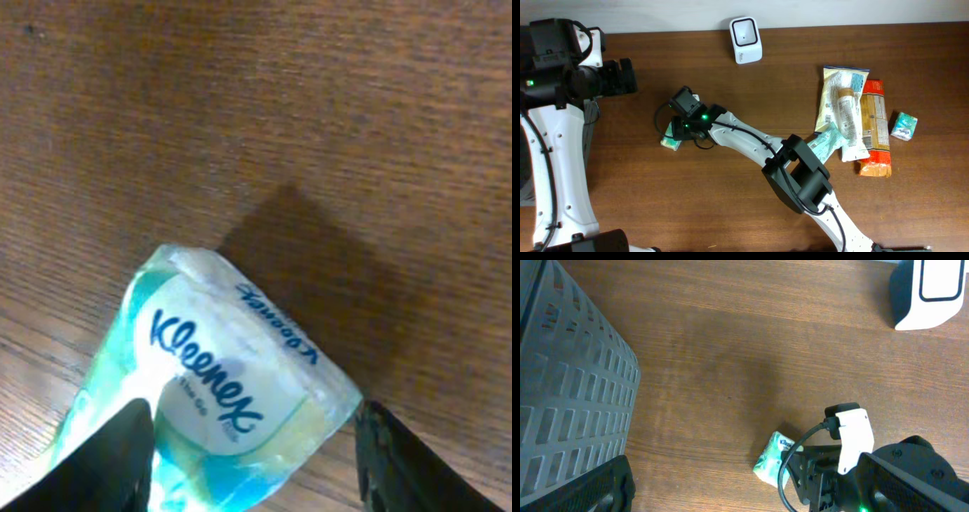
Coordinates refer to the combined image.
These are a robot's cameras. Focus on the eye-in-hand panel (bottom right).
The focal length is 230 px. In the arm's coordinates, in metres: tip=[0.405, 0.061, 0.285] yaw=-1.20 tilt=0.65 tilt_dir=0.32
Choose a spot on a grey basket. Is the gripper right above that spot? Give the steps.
Grey basket: pixel (568, 386)
Where the gripper would land: (737, 439)
Gap right in the picture ≈ -0.153 m
Gap up in the picture ≈ 0.052 m
Picture right, in the arm's axes = (cos(yaw), sin(yaw)) = (cos(-1.20), sin(-1.20)) = (0.362, -0.932)
Picture up, in the arm's axes = (-sin(yaw), cos(yaw)) = (0.932, 0.362)
Move = gap right × picture right + gap up × picture up = -0.153 × (0.362, -0.932) + 0.052 × (0.932, 0.362) = (-0.007, 0.161) m
Target = tip + move = (0.405, 0.061) + (-0.007, 0.161) = (0.398, 0.222) m
Length of the move = √((-0.007)² + 0.161²) = 0.161 m
Lined up (within 0.02 m)? 0.161 ≥ 0.02, so no
